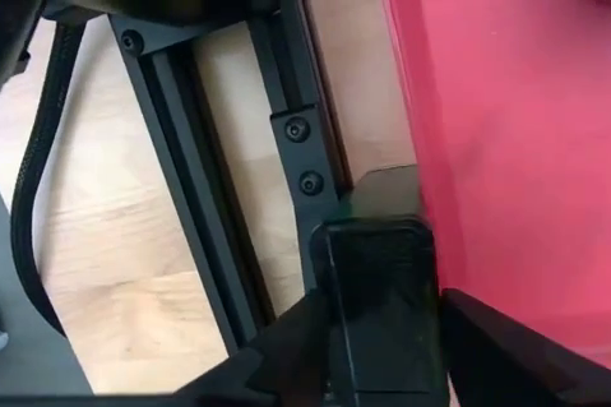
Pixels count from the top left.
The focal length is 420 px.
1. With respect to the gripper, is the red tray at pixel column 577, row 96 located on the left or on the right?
right
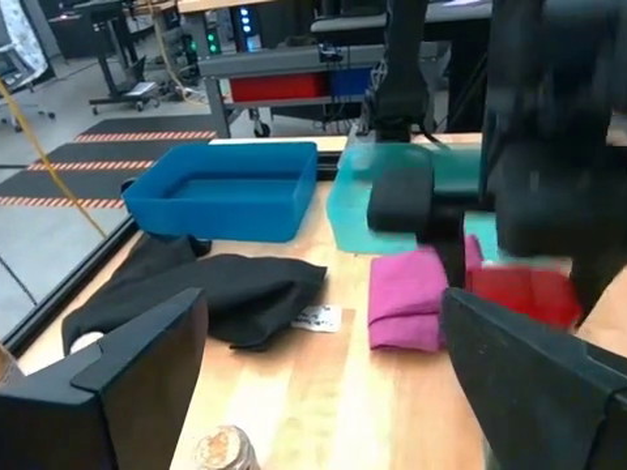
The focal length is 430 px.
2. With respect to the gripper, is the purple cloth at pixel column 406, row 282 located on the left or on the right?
right
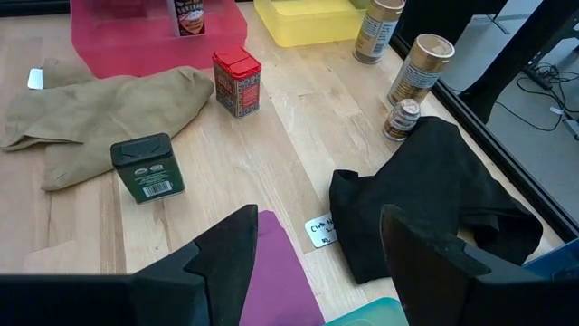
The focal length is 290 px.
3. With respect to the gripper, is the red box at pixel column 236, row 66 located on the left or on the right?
left
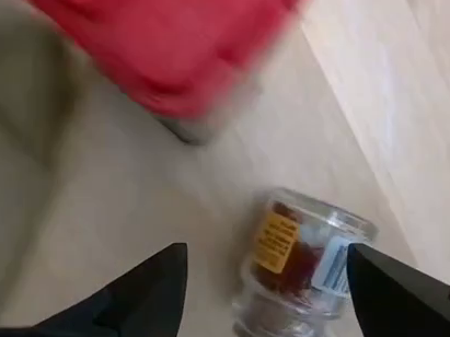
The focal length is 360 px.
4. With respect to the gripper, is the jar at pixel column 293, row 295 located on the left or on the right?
right
